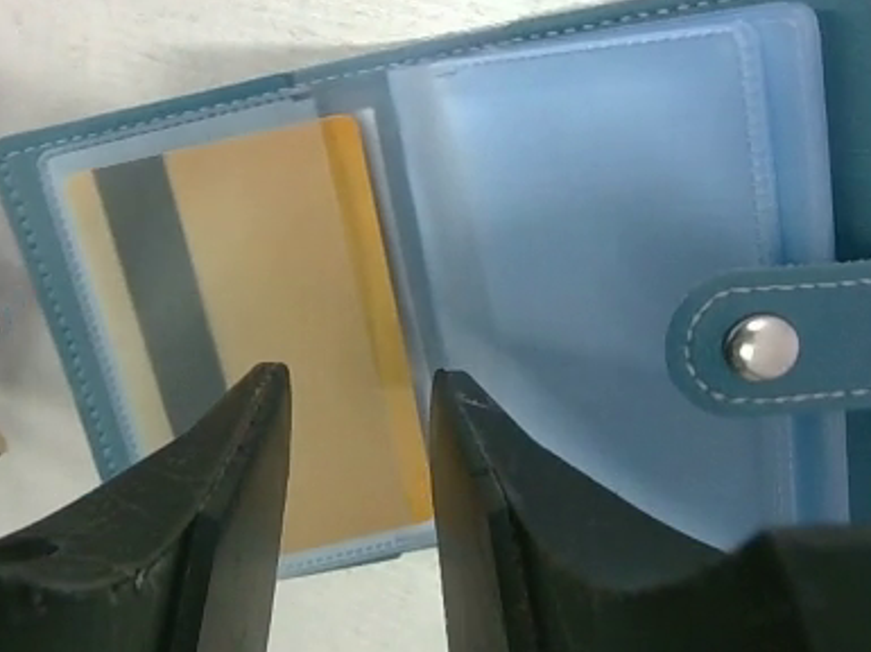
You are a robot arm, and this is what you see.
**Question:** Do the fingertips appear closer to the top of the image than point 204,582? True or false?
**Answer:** true

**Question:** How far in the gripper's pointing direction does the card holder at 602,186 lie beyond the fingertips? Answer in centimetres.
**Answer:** 1.8 centimetres

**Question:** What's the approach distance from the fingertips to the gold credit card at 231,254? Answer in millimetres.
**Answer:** 23 millimetres

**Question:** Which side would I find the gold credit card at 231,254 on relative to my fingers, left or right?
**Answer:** left

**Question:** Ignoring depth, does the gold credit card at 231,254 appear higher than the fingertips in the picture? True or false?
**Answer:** true

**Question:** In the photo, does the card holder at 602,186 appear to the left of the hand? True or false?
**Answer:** false

